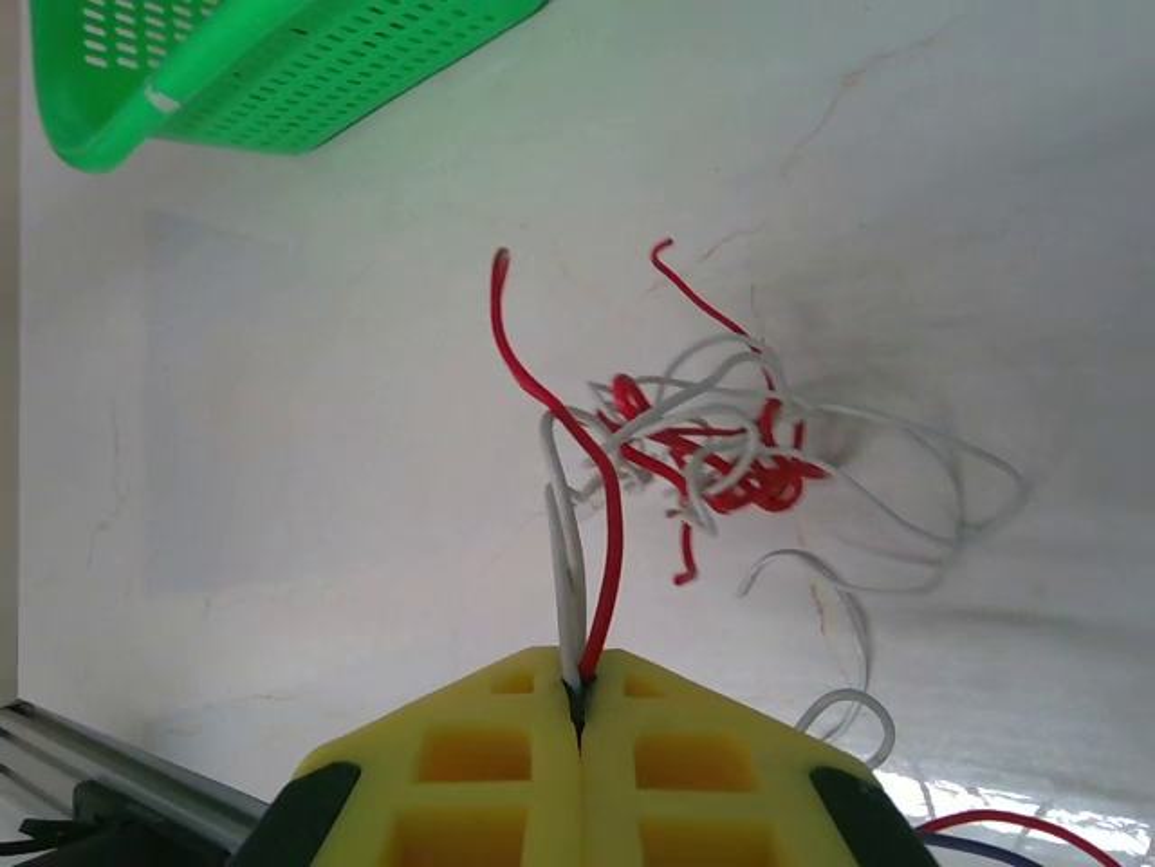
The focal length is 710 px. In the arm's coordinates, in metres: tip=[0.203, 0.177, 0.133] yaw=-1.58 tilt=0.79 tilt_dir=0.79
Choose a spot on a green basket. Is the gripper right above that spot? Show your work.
Green basket: at (275, 76)
Where the gripper would land: (847, 577)
Offset right in the image: about -0.183 m
Offset up in the image: about 0.172 m
Image right, in the arm's axes = (cos(yaw), sin(yaw)) = (cos(-1.58), sin(-1.58)) = (-0.009, -1.000)
Image up, in the arm's axes = (-sin(yaw), cos(yaw)) = (1.000, -0.009)
Move = offset right * image right + offset up * image up = -0.183 * (-0.009, -1.000) + 0.172 * (1.000, -0.009) = (0.174, 0.181) m
Goal = tip + move = (0.203, 0.177) + (0.174, 0.181) = (0.377, 0.358) m
Distance to move = sqrt(0.174^2 + 0.181^2) = 0.251 m
Lined up (within 0.02 m)? 0.251 >= 0.02, so no
